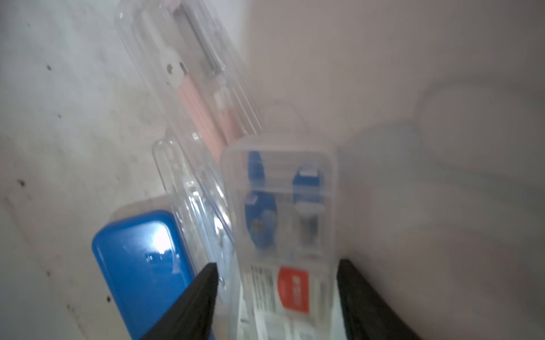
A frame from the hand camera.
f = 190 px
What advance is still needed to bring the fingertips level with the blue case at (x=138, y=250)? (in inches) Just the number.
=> 0.7
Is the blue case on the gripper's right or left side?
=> left
